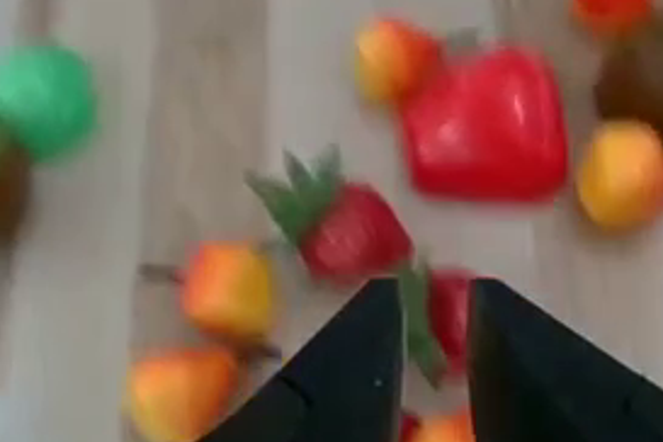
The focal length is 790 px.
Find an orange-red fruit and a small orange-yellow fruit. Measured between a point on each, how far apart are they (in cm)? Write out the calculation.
Orange-red fruit: at (183, 380), depth ≈ 22.3 cm
Small orange-yellow fruit: at (632, 171), depth ≈ 23.3 cm
Offset in the image plane ≈ 14.3 cm
Depth offset = 23.3 - 22.3 = 1.0 cm
Distance = √(offset in the image plane² + depth offset²) = √(14.3² + 1.0²) = 14.3 cm
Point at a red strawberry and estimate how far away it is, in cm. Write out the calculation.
Position in the image: (336, 219)
Edges: (290, 242), (371, 188)
Size in the image = √((371 - 290)² + (242 - 188)²) = 97 px
Actual size ≈ 3.0 cm
Distance from the camera = focal length · actual size / size in the image = 790 · 3.0 / 97 = 24.4 cm
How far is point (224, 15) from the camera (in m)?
0.32
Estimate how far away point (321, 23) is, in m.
0.31
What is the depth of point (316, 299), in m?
0.25
